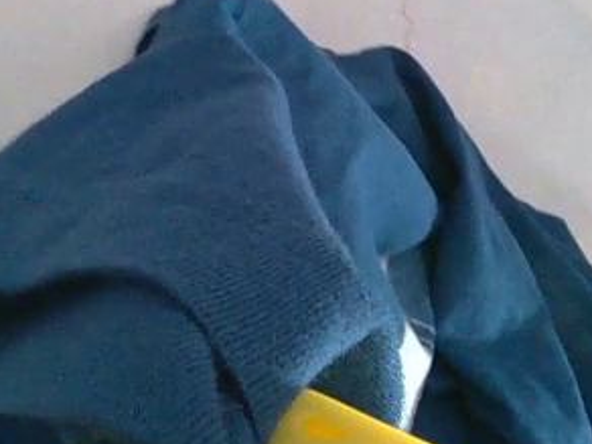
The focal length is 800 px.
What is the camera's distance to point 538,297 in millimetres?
346

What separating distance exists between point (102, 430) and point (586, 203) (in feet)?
1.335

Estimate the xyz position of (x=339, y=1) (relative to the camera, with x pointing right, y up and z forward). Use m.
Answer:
(0.024, 0.120, 0.425)

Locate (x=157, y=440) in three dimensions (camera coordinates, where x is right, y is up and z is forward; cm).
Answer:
(-1.2, -1.8, 6.8)

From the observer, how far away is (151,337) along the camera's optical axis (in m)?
0.080

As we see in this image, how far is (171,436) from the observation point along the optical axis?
0.068 metres

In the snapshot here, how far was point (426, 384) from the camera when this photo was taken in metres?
0.322

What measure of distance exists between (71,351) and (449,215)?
0.253 m

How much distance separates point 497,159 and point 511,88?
55 mm

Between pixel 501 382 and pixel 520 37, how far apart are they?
0.796ft

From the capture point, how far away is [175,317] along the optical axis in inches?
3.23

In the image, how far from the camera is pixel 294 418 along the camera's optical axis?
8.4 centimetres

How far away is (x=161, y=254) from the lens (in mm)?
90

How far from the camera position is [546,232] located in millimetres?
386

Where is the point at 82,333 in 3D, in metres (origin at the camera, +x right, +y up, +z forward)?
(-0.024, -0.012, 0.089)

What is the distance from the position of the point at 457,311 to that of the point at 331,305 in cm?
24.3

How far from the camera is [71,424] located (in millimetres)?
74
